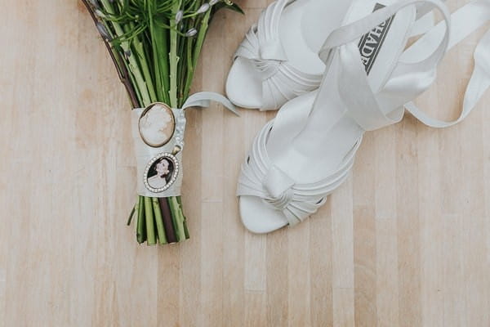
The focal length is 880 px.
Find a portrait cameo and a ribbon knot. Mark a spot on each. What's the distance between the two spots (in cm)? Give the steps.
Portrait cameo: at (157, 125), depth ≈ 80.2 cm
Ribbon knot: at (278, 188), depth ≈ 81.7 cm
Gap in the image plane ≈ 12.6 cm
Depth gap = 81.7 − 80.2 = 1.5 cm
Straight-line distance = √(gap in the image plane² + depth gap²) = √(12.6² + 1.5²) = 12.7 cm
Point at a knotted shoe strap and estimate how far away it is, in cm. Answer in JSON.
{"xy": [284, 185], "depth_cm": 81.9}
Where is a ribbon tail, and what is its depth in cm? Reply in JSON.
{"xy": [207, 101], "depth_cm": 84.3}
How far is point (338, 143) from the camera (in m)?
0.835
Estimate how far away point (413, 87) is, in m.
0.793
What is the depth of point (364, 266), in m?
0.861
